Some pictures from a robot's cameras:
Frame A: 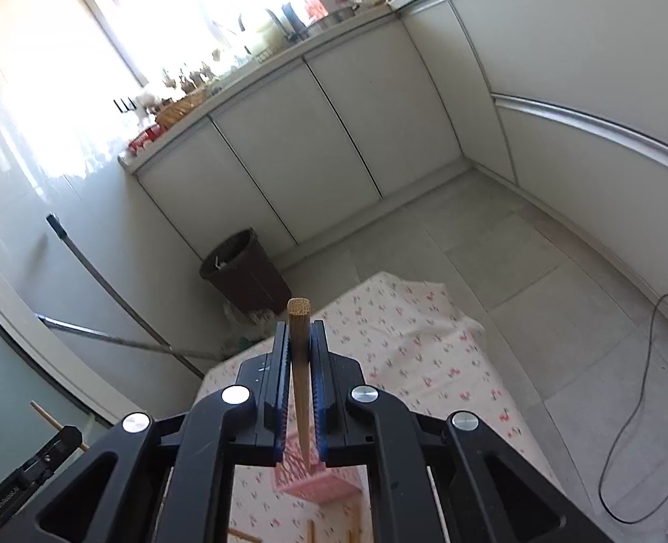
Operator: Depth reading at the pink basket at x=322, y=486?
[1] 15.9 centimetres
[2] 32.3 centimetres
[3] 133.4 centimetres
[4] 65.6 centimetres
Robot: [2]
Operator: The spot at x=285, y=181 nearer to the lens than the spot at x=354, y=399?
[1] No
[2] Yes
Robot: [1]
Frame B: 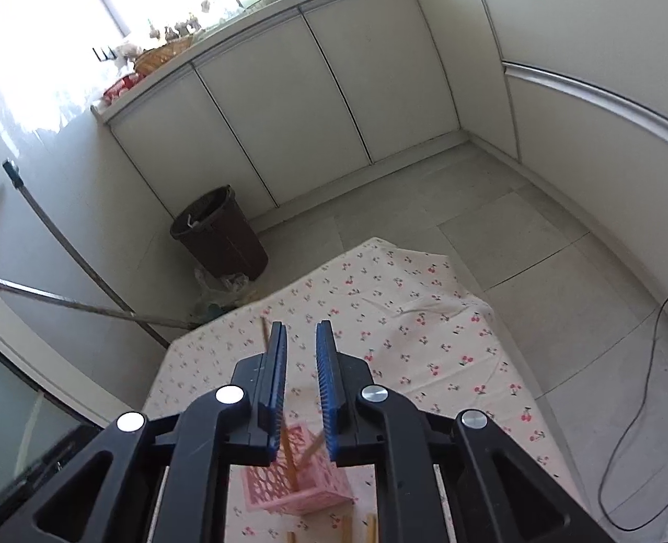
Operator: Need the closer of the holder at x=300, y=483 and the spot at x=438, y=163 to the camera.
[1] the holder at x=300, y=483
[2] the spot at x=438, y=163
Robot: [1]
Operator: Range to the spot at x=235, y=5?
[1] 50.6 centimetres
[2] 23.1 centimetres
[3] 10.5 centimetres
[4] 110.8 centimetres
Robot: [4]
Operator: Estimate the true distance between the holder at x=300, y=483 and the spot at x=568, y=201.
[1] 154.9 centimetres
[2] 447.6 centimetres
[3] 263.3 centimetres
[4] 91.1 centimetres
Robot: [4]
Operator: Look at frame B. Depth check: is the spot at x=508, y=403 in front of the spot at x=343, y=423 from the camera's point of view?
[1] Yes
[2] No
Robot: [2]
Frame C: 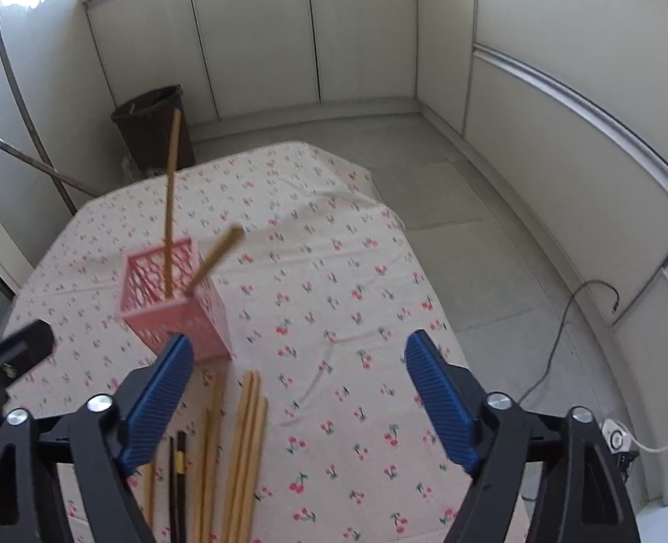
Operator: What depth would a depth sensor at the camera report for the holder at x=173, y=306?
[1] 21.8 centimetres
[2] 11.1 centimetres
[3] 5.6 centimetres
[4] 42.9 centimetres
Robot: [1]
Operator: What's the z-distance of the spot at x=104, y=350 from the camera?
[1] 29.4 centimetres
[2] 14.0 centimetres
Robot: [1]
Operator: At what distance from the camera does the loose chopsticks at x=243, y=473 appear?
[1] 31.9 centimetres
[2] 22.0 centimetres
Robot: [2]
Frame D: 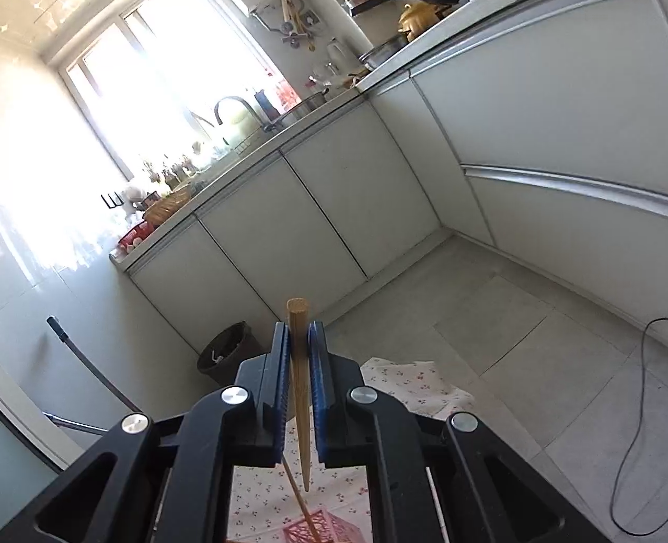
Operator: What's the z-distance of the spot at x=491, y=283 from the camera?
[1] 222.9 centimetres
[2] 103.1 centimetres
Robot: [2]
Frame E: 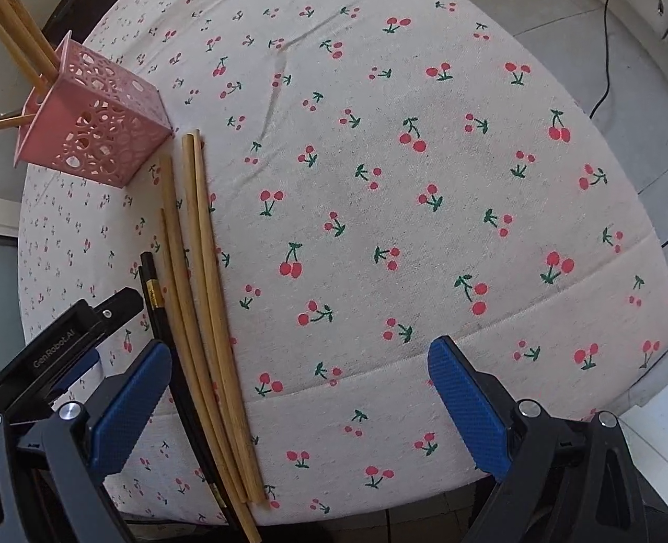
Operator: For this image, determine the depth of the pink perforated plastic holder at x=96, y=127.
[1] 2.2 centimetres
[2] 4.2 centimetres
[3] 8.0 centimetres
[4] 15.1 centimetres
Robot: [4]
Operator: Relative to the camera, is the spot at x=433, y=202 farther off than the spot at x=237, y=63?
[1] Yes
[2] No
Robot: [2]
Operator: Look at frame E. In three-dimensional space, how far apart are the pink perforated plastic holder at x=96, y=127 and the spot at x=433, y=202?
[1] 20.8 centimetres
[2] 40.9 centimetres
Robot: [1]
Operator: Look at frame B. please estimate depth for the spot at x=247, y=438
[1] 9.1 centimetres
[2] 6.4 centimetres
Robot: [2]
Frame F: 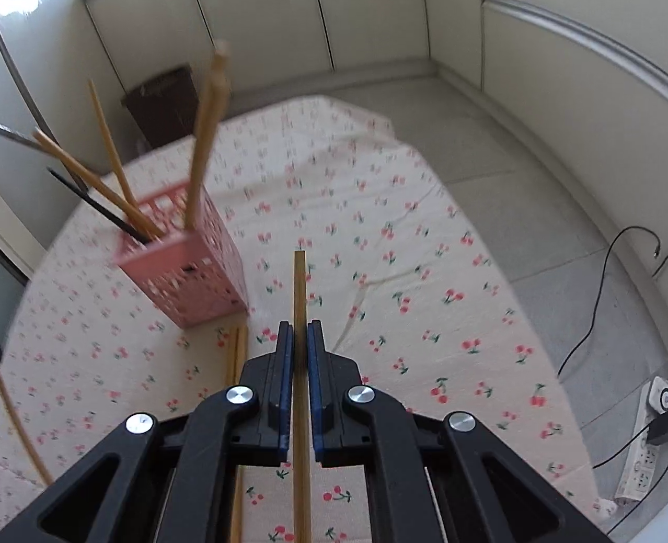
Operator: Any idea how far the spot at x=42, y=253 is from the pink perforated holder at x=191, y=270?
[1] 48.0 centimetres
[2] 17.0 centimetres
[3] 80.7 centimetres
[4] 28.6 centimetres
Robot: [1]
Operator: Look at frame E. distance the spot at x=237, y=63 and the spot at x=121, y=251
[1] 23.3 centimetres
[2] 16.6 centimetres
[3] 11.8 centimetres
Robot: [2]
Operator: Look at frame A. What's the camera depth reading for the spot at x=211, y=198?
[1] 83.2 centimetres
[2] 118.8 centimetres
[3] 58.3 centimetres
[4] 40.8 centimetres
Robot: [2]
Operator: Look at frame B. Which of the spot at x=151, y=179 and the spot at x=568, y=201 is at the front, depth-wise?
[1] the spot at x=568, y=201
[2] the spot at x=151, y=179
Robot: [1]
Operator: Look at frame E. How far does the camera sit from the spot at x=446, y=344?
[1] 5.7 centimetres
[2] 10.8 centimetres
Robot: [2]
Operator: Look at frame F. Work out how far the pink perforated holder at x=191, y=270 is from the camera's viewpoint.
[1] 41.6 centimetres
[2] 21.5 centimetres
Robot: [2]
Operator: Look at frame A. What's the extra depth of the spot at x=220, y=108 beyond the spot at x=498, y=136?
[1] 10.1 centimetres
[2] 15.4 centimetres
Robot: [2]
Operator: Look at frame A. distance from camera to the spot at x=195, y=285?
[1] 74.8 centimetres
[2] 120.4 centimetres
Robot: [2]
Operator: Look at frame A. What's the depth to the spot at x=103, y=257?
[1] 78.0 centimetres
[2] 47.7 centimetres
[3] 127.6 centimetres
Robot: [1]
